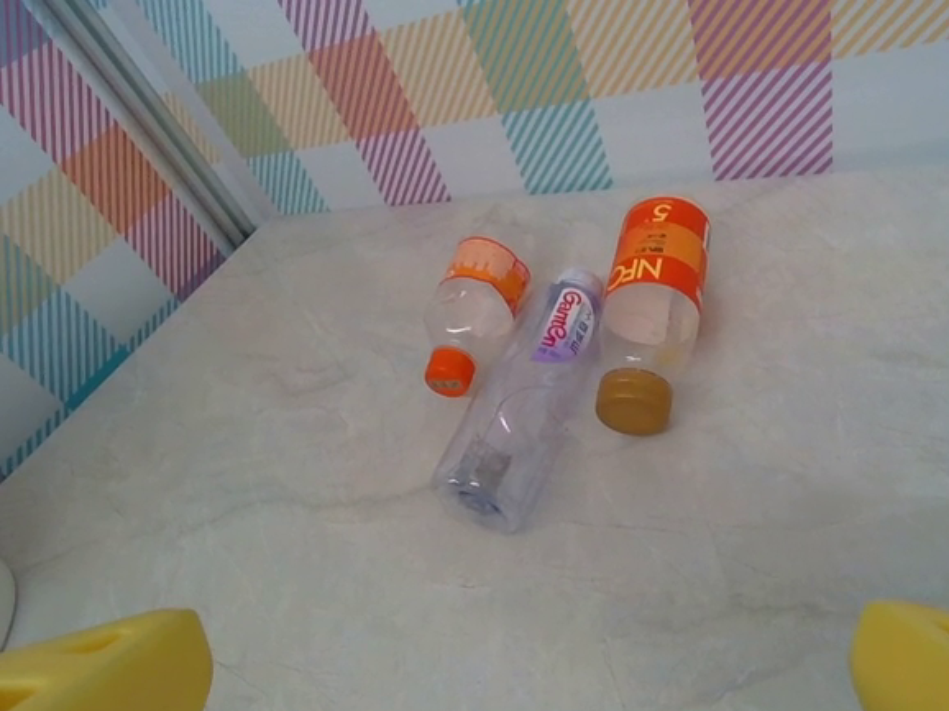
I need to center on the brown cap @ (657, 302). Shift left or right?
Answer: Right
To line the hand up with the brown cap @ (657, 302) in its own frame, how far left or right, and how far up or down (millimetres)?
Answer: Right: 78 millimeters, down: 45 millimeters
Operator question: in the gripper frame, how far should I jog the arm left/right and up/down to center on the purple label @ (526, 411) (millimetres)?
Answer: Right: 2 millimeters, down: 89 millimeters
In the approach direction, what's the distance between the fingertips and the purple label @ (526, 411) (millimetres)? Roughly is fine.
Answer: 241 millimeters
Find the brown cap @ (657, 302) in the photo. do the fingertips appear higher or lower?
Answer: Lower
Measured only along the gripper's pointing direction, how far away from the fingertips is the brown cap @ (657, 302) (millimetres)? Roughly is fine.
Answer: 293 millimeters
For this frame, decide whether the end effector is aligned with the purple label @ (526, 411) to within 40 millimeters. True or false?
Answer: False
